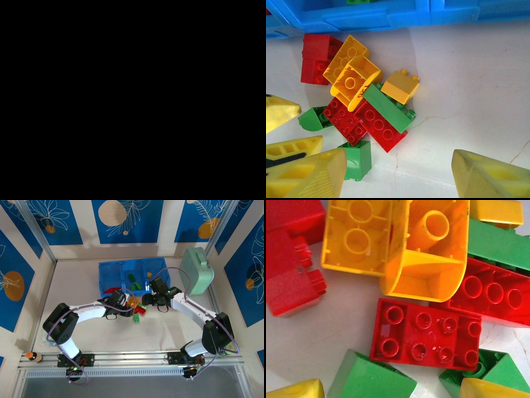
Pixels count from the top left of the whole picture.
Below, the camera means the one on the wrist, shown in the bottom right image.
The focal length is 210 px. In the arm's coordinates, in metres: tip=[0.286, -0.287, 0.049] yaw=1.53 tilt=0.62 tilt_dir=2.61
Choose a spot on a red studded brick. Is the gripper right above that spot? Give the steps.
Red studded brick: at (426, 335)
Spot straight below the gripper: (390, 388)
Offset right in the image: about 0.023 m
Offset up in the image: about 0.023 m
Image right, in the arm's axes = (cos(yaw), sin(yaw)) = (cos(1.53), sin(1.53)) = (0.041, 0.999)
Image up, in the arm's axes = (-sin(yaw), cos(yaw)) = (-0.999, 0.041)
Move = offset right * image right + offset up * image up = 0.023 * (0.041, 0.999) + 0.023 * (-0.999, 0.041) = (-0.022, 0.024) m
Goal = tip + move = (0.286, -0.287) + (-0.022, 0.024) = (0.264, -0.263) m
Distance to move = sqrt((-0.022)^2 + 0.024^2) = 0.033 m
Lined up (within 0.02 m)? 0.033 >= 0.02, so no
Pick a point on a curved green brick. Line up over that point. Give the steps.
Curved green brick: at (368, 395)
Spot straight below the gripper: (390, 388)
Offset right in the image: about -0.010 m
Offset up in the image: about -0.002 m
Image right, in the arm's axes = (cos(yaw), sin(yaw)) = (cos(1.53), sin(1.53)) = (0.041, 0.999)
Image up, in the arm's axes = (-sin(yaw), cos(yaw)) = (-0.999, 0.041)
Move = offset right * image right + offset up * image up = -0.010 * (0.041, 0.999) + (-0.002) * (-0.999, 0.041) = (0.002, -0.010) m
Goal = tip + move = (0.286, -0.287) + (0.002, -0.010) = (0.288, -0.297) m
Distance to move = sqrt(0.002^2 + (-0.010)^2) = 0.010 m
Lined up before moving (within 0.02 m)? 0.010 < 0.02, so yes
